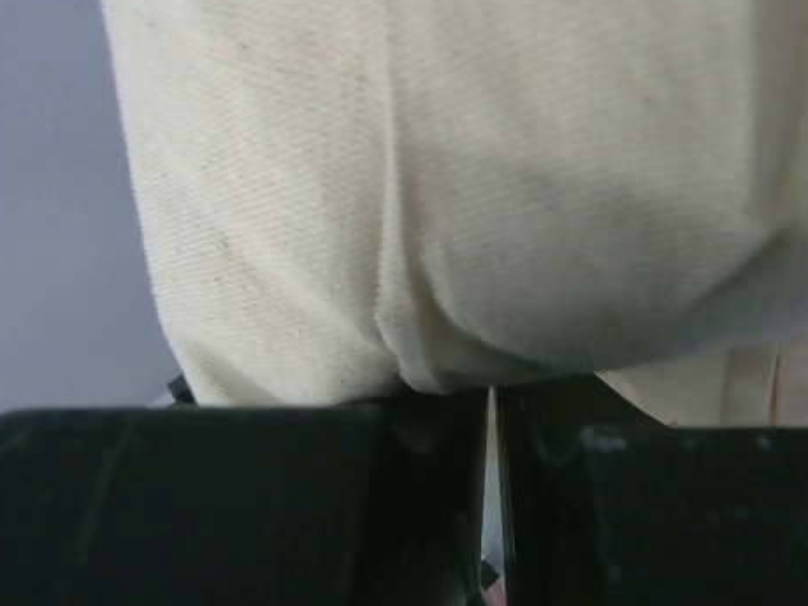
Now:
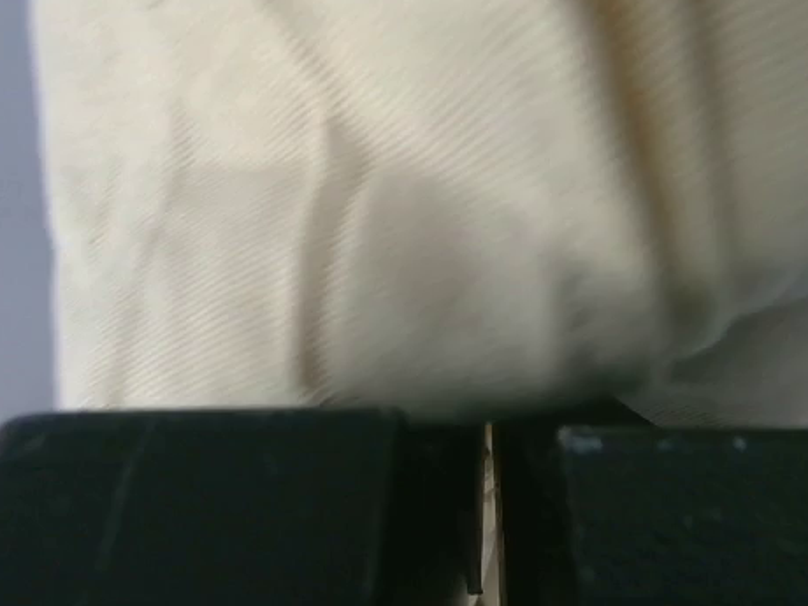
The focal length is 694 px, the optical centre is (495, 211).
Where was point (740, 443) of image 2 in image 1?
on the gripper
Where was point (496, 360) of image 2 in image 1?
moved
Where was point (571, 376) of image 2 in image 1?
on the gripper
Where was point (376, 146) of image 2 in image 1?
moved
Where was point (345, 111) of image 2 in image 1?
moved
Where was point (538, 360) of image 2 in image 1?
moved
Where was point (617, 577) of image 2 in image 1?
on the gripper
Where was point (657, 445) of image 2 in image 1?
on the gripper
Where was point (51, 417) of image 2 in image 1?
on the gripper
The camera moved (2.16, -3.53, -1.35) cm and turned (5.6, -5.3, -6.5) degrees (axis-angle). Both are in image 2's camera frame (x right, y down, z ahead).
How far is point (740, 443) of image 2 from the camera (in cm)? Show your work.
In image 1: it moves with the camera, so can't triangulate
Depth by eye ~ 3.3 cm
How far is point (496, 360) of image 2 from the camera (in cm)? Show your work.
In image 1: it moved, so can't triangulate
Depth by eye ~ 7.5 cm
